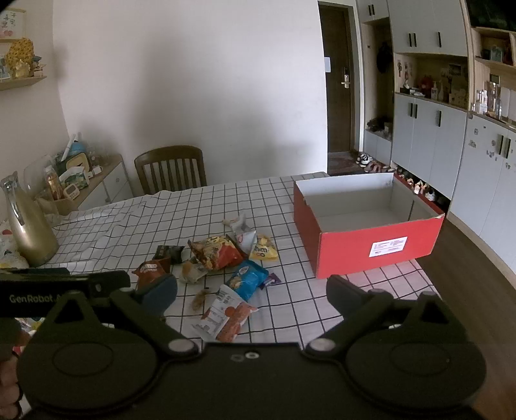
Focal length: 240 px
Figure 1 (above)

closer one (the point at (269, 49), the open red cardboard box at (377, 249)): open red cardboard box at (377, 249)
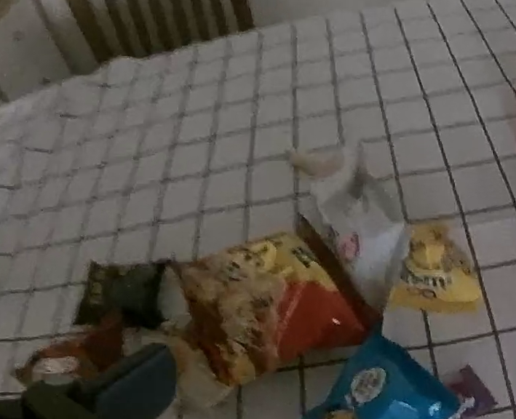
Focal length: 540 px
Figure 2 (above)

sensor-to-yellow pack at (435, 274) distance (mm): 289
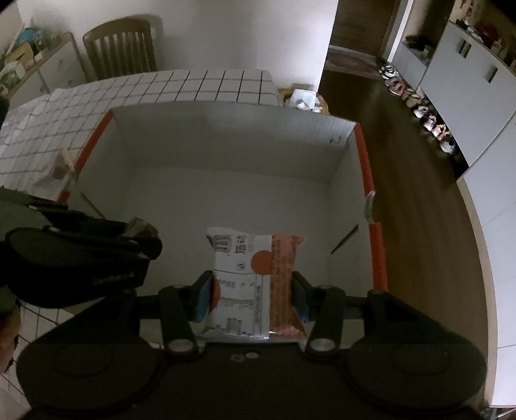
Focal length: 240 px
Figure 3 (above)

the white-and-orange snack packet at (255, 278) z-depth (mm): 127
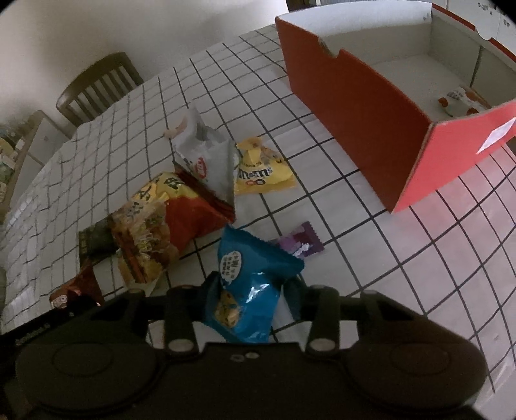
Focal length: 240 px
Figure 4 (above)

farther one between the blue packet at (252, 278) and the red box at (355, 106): red box
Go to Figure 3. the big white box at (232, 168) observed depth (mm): 300
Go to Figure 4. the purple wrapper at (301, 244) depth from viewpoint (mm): 188
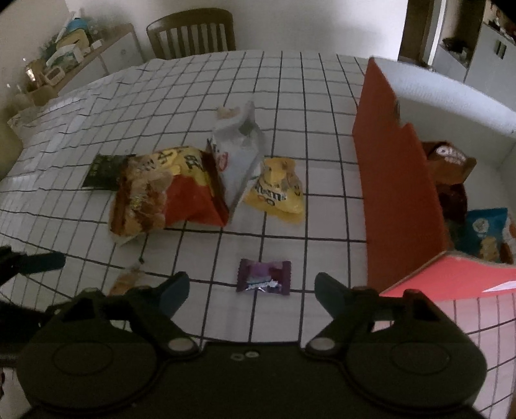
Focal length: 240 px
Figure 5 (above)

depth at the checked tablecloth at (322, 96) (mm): 309
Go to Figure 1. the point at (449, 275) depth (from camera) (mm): 1187
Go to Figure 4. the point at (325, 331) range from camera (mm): 64
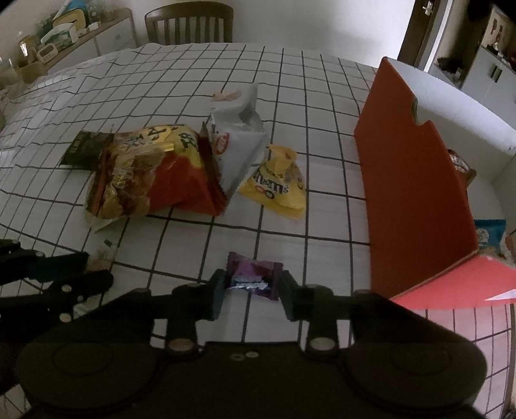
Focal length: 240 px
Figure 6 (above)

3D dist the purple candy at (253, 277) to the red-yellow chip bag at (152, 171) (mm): 101
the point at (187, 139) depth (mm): 163
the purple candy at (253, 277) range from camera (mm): 162
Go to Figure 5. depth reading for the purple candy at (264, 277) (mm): 190
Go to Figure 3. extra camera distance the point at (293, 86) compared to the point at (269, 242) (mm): 966
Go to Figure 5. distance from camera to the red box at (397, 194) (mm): 140
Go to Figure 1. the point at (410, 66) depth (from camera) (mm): 1777
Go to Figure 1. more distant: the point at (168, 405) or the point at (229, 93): point at (229, 93)
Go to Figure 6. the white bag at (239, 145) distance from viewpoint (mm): 164
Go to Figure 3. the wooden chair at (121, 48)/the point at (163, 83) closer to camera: point at (163, 83)
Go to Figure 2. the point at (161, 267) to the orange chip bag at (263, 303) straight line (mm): 121
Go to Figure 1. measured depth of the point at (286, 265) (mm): 462
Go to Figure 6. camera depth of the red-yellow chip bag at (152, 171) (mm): 152
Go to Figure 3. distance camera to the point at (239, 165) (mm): 294
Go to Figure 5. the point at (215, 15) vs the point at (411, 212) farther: point at (215, 15)
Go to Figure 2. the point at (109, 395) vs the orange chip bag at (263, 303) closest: point at (109, 395)
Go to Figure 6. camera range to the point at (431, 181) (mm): 107
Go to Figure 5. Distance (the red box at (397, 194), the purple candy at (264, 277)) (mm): 119
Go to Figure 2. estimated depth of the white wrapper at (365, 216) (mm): 315
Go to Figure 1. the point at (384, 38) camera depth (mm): 2029
